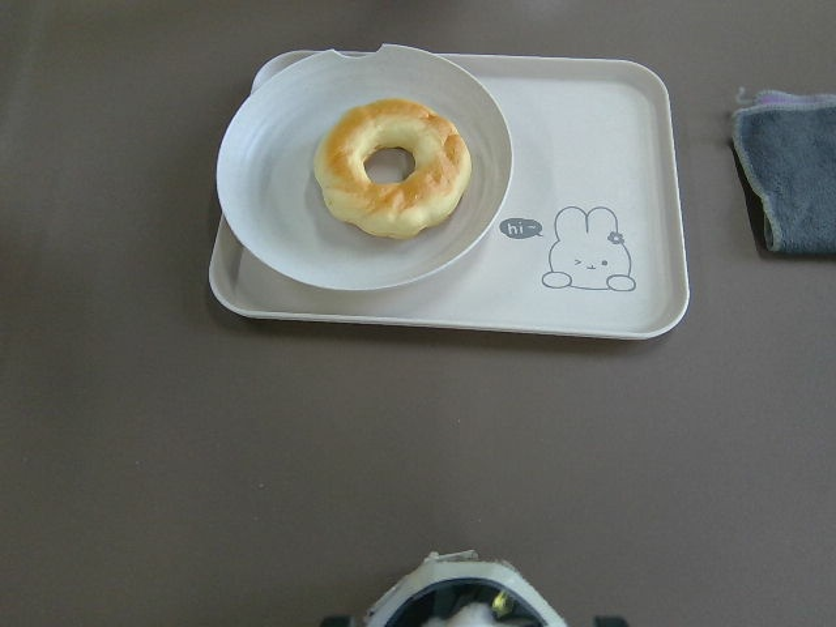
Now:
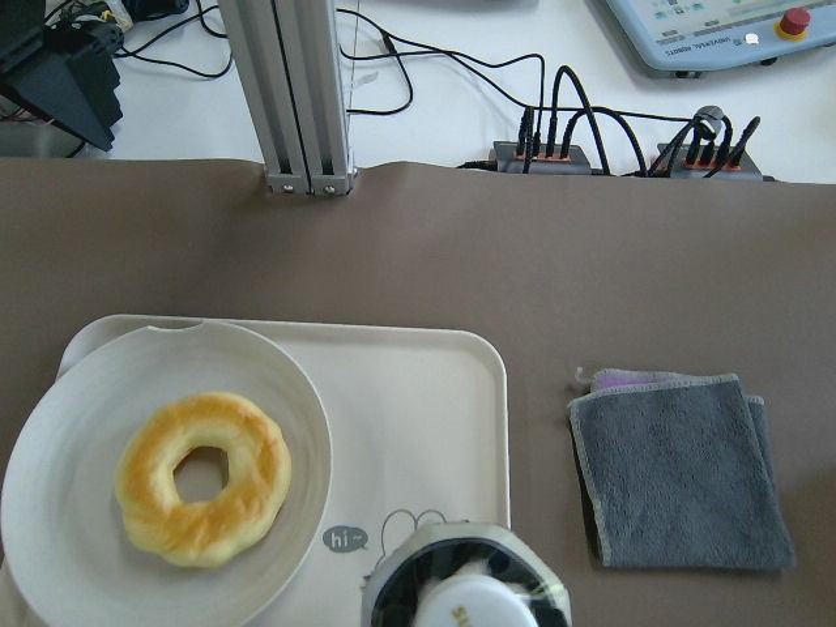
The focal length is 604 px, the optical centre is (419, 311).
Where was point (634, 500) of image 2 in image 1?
[801, 197]
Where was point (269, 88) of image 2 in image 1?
out of view
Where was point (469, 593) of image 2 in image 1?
out of view
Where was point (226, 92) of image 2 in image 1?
out of view
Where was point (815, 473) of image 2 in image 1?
out of view
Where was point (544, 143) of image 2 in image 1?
out of view
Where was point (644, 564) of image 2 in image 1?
[815, 248]
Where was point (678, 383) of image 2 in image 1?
out of view
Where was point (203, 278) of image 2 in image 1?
[371, 28]
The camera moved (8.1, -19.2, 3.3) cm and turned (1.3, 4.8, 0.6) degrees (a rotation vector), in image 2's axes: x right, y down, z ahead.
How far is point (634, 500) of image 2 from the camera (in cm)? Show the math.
In image 1: (801, 197)
Lens distortion: small
Without the rotation = (801, 197) rotated by (-1.3, -4.8, -0.6) degrees = (731, 213)
Parallax in y = 213 − 500 = -287 px
Pixels from centre = 213 − 311 = -98 px
Depth = (focal length × move down − pixels from centre × move ahead) / parallax = (604 × (-19.2) − (-98) × 3.3) / (-287) = (-11596.8 − (-323.4)) / (-287) = -11273.4 / (-287) = 39.3 cm
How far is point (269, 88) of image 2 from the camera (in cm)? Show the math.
In image 1: out of view, so can't triangulate
Depth ≈ 38.7 cm
